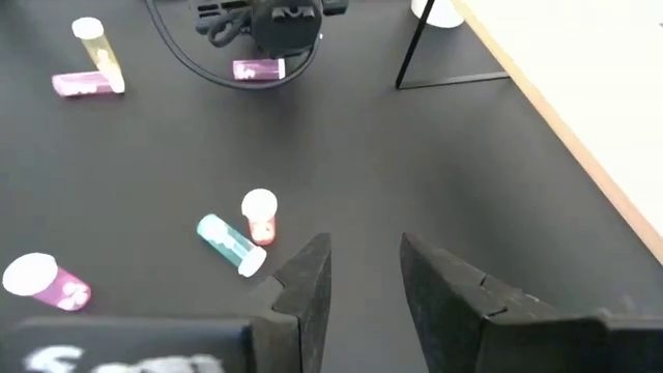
For pixel (362, 122) and pixel (397, 268), whose distance to the camera is larger?
Answer:
Pixel (362, 122)
Along the viewing direction, how far away is pixel (508, 292) (cm)?
Answer:
6.5 cm
At what distance from the camera does pixel (495, 227) appear (cm)?
Answer:
35.8 cm
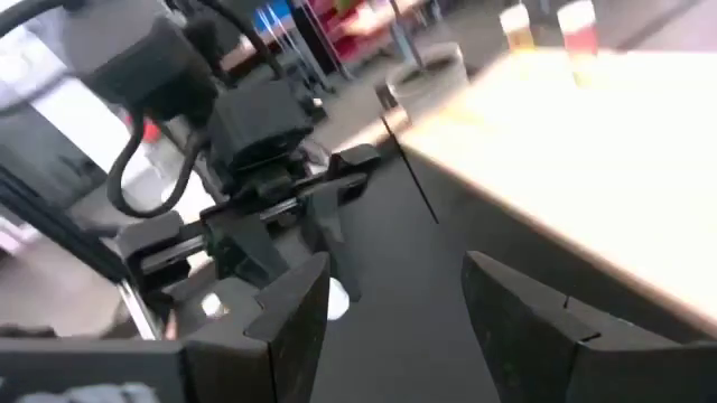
For pixel (666, 199) and pixel (426, 273), whose distance to the camera is larger?
Answer:
Pixel (426, 273)
Along the viewing direction, how far away is pixel (368, 100) (cm)?
Answer:
360.1 cm
At what distance from the camera does pixel (63, 166) appear (cm)?
Answer:
433.3 cm
